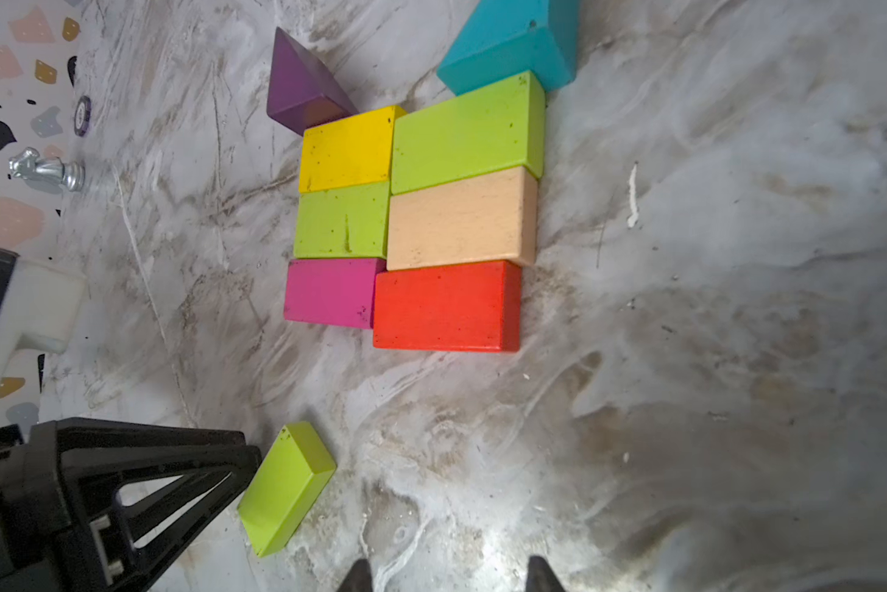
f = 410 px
Relative to the TCP, is the magenta block @ 330,286 off to the right?
No

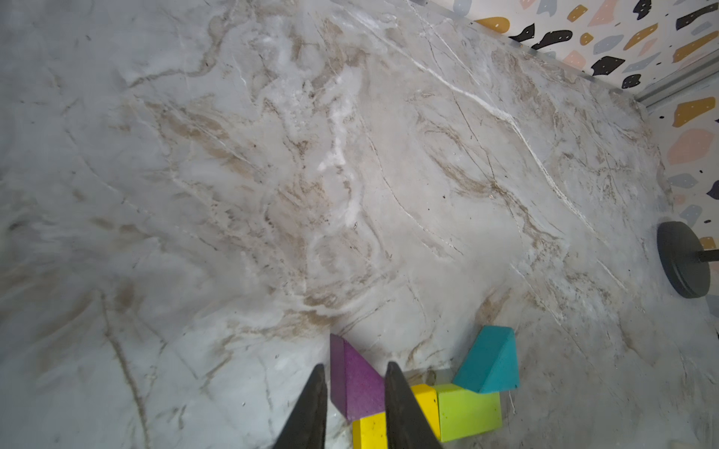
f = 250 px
Relative to the TCP, is the lime green block @ 470,412 off to the right?
Yes

